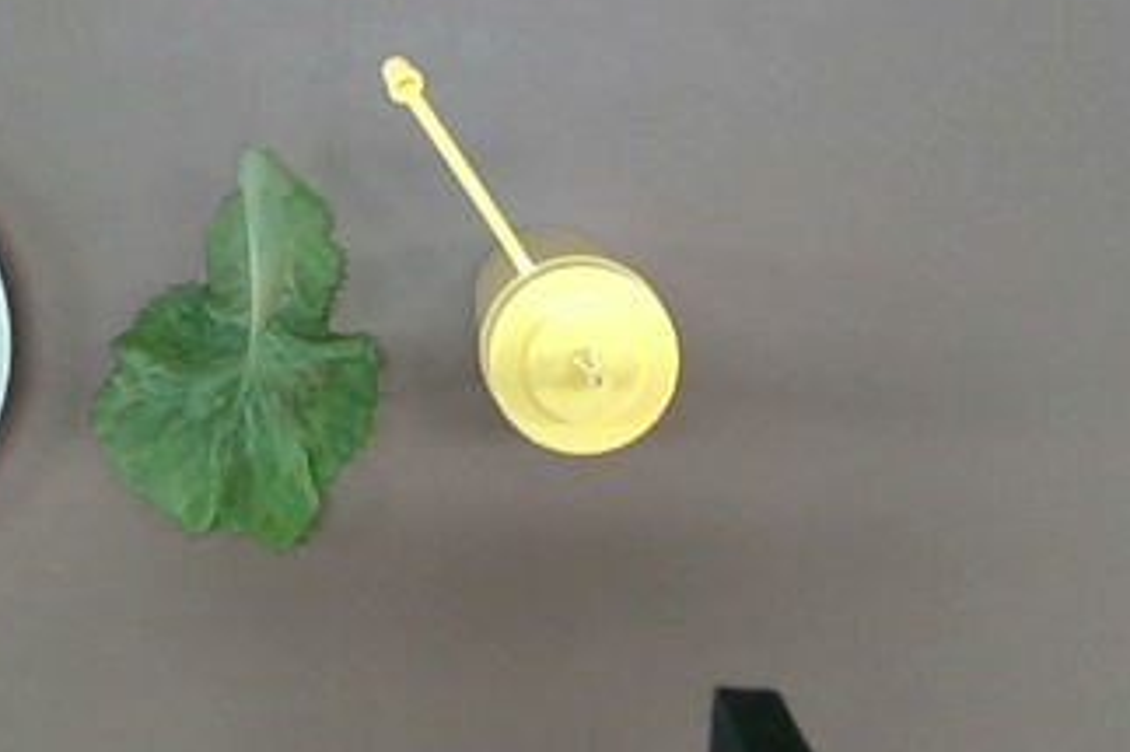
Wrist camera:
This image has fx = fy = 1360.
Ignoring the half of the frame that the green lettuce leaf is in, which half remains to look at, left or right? right
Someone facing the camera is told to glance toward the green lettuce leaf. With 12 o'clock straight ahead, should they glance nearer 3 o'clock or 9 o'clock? 3 o'clock
